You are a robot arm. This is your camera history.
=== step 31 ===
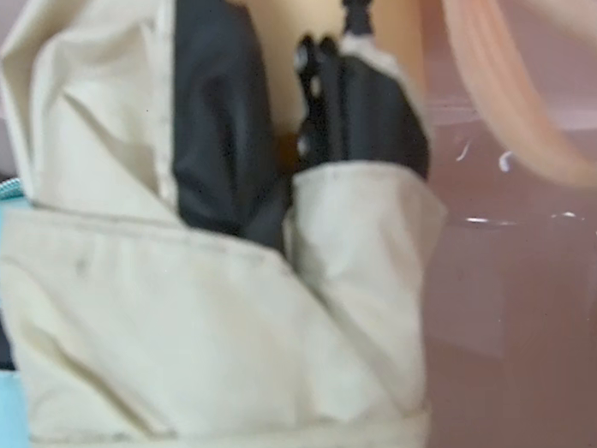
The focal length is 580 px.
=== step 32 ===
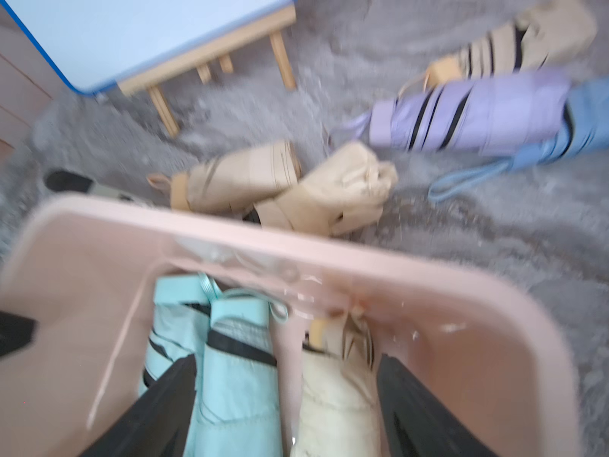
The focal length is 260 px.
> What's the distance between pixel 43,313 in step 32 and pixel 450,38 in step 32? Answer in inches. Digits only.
19.1
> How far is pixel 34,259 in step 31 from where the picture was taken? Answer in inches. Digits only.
2.4
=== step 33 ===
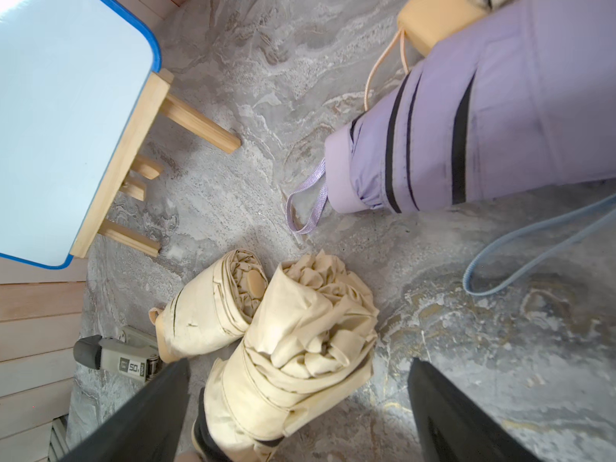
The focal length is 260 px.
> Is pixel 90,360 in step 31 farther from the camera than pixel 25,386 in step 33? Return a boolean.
false
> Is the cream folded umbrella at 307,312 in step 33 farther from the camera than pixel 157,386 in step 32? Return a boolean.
true
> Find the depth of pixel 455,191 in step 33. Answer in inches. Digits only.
4.5
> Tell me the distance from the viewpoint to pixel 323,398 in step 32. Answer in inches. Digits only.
7.1
